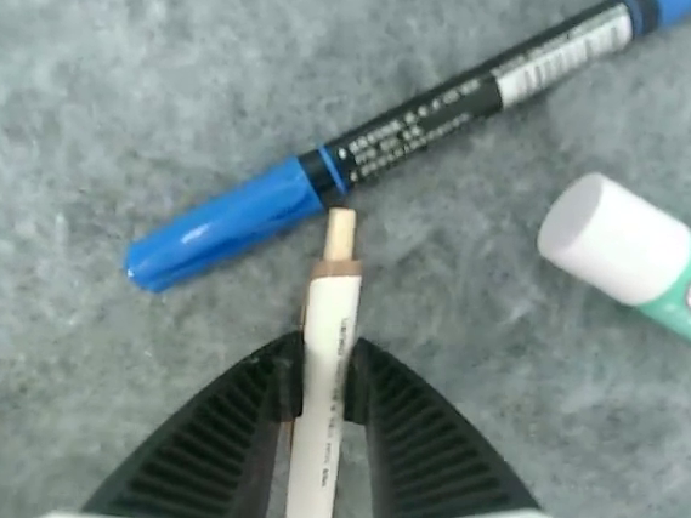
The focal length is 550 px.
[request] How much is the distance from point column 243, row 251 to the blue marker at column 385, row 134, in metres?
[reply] Somewhere around 0.038 m.
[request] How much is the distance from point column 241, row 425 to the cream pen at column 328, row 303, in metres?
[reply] Somewhere around 0.032 m.
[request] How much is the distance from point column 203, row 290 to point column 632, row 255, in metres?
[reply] Somewhere around 0.086 m.
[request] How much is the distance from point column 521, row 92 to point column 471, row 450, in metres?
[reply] Somewhere around 0.069 m.
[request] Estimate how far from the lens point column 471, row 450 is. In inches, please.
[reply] Its depth is about 3.7 in.
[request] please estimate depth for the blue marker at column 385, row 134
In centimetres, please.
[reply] Around 10.7 cm.
